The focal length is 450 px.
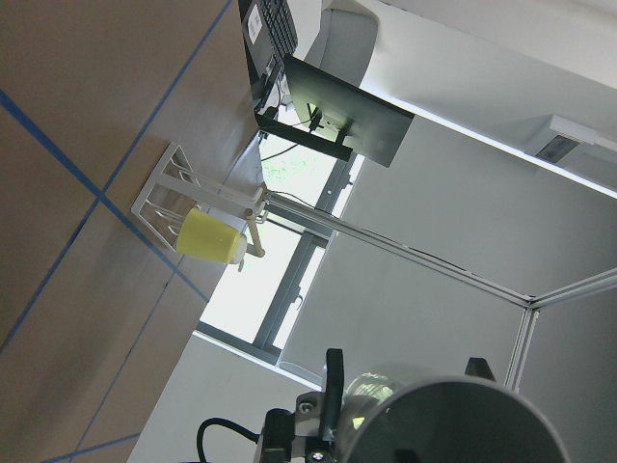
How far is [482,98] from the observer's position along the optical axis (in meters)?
2.493

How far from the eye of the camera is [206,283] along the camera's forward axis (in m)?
1.240

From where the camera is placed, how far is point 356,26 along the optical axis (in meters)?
2.283

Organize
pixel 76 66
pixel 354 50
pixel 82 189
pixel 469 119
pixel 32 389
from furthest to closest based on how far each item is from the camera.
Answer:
pixel 469 119 > pixel 354 50 > pixel 32 389 > pixel 82 189 > pixel 76 66

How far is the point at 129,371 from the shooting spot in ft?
3.132

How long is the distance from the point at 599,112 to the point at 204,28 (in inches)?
89.47

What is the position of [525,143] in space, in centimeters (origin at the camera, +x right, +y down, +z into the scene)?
(129.7, -54.3, 267.9)

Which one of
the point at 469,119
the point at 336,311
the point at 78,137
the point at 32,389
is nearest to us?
the point at 78,137

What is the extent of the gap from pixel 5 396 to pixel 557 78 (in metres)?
2.443

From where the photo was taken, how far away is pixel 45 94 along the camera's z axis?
43.9 centimetres

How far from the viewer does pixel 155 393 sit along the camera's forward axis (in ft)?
3.939

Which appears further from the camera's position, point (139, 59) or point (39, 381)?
point (39, 381)

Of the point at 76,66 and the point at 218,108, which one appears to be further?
the point at 218,108

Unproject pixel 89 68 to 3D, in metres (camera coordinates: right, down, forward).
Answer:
(-0.237, -0.178, 0.481)

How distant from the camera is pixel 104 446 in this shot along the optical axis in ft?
3.246

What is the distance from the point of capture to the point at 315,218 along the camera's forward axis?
1.416 m

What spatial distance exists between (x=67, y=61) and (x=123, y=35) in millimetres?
89

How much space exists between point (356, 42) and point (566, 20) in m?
1.009

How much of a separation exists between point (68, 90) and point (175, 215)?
28.5cm

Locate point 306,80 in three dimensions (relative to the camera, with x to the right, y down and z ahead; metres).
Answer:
(-0.007, -0.356, 1.039)

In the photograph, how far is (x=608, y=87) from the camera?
208.4cm

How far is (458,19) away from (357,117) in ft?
4.599
